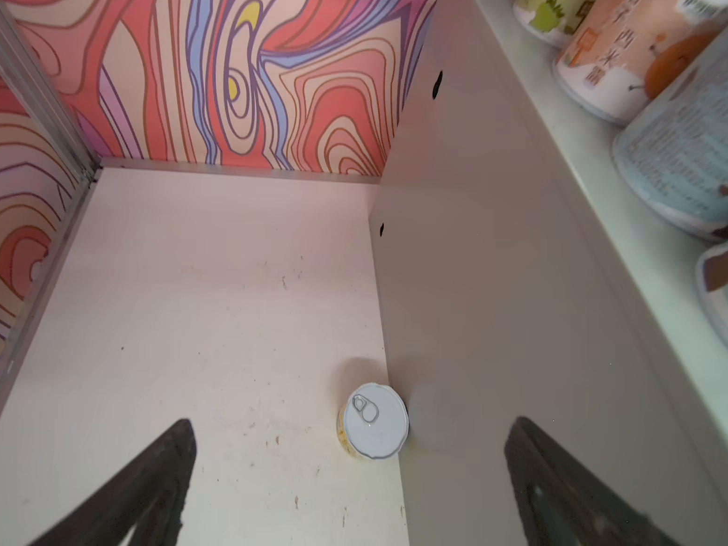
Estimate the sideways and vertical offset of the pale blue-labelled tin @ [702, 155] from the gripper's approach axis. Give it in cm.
right 14.9 centimetres and up 6.6 centimetres
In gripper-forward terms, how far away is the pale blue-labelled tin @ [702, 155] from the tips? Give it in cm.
7.1 centimetres
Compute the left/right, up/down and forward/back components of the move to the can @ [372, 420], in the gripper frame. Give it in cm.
right 3.0 centimetres, down 22.1 centimetres and forward 17.8 centimetres
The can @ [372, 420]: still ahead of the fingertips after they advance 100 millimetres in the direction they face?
yes
